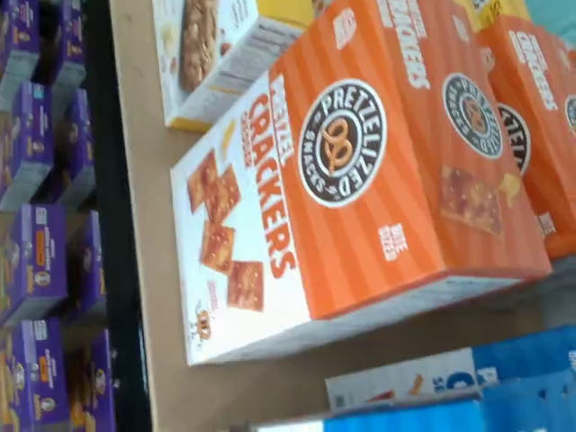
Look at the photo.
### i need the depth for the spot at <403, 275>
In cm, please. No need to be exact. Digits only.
20

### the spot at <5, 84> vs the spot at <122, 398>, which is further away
spot at <5, 84>

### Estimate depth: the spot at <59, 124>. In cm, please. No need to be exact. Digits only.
97

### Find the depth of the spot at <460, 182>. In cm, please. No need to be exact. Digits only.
21

